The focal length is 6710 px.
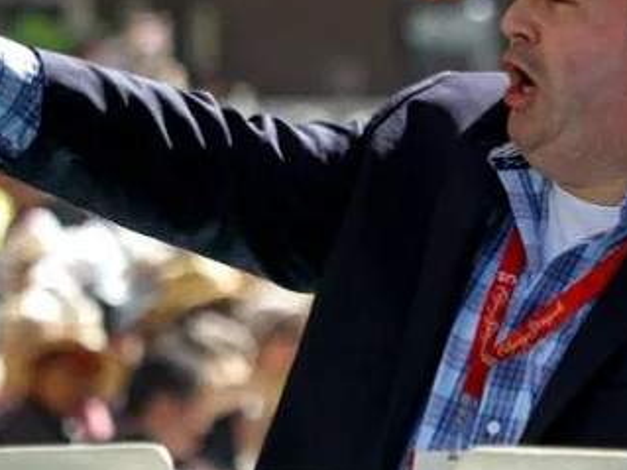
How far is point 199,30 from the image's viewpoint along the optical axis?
69017mm

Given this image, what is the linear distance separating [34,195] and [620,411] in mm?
17816

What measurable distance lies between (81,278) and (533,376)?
14950 millimetres

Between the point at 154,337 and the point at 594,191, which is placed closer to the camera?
the point at 594,191

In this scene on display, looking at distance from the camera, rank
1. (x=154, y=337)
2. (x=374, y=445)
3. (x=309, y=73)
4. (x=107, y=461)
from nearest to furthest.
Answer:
(x=107, y=461)
(x=374, y=445)
(x=154, y=337)
(x=309, y=73)

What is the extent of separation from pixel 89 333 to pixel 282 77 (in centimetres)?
5086

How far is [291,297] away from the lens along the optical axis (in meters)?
22.9

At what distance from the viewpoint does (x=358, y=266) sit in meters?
9.16

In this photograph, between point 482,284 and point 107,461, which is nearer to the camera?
point 107,461

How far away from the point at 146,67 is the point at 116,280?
9.91 metres

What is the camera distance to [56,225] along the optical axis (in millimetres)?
24877

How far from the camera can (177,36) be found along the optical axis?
224 feet

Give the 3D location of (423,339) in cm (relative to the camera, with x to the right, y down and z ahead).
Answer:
(14, 14, 879)

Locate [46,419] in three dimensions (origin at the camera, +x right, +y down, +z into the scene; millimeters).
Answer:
(-712, 492, 17891)

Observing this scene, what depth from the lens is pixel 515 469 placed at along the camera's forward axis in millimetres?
6460

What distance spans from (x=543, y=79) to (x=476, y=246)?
9.6 inches

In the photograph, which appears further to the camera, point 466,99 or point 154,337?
point 154,337

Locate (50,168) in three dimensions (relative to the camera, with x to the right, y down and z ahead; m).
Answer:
(-0.36, -0.09, 9.29)

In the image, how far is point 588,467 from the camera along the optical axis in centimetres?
652

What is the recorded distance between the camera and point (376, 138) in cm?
947

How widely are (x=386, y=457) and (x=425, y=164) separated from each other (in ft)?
2.63

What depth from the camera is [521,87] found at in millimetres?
9058

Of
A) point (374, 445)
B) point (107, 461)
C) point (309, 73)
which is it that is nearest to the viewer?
point (107, 461)
